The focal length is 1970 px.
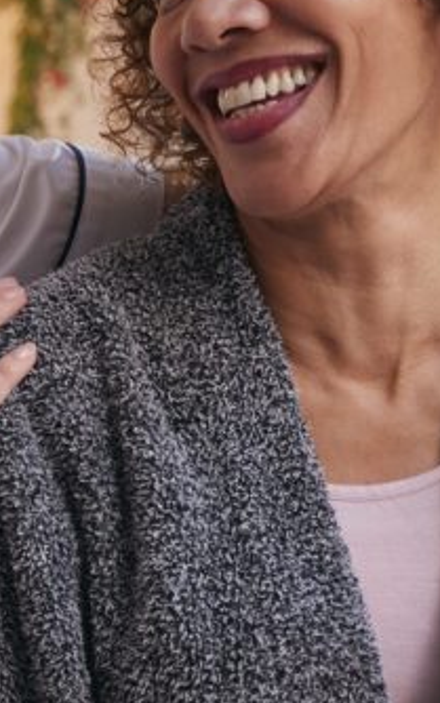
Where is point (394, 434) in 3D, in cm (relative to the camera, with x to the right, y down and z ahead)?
(12, 6, 136)

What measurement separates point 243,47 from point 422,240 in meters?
0.20

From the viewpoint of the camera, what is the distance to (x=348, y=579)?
127cm

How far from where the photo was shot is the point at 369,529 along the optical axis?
1.33m

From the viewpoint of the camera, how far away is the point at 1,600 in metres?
1.26

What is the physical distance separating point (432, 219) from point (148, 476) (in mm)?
292

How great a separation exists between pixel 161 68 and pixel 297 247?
16 cm

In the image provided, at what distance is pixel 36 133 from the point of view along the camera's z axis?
11.9 ft

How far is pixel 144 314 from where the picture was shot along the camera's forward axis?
4.44 ft

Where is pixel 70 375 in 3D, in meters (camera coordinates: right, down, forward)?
(-0.10, 0.02, 1.31)

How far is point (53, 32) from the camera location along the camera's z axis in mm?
3551

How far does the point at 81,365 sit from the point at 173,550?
0.15 metres

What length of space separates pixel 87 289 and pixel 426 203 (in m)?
0.25

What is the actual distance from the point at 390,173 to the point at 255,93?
0.12 m

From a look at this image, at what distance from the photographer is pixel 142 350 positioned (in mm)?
1334

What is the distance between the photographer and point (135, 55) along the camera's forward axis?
1.54 metres

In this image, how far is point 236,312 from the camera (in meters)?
1.36

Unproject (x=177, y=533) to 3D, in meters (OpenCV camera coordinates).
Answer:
(-0.03, 0.12, 1.25)
